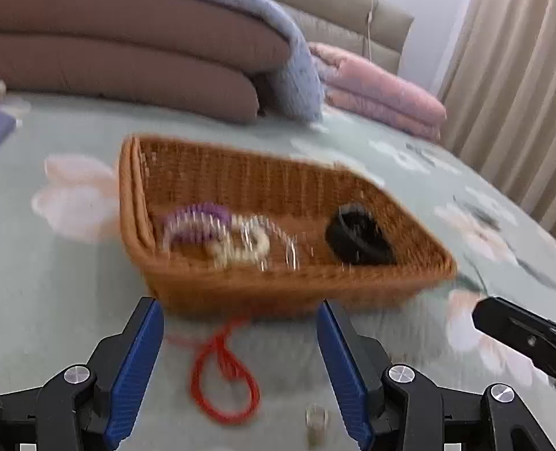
1. What's the camera-distance offset of the surface at (512, 102) beyond the surface at (102, 387) (centimetres)? Just the number.
153
2. What's the distance from my viewpoint to the surface at (126, 129) (centimetres)? Just the number.
47
3. Can you tell me which is farther away, the surface at (357, 60) or the surface at (341, 36)?
surface at (341, 36)
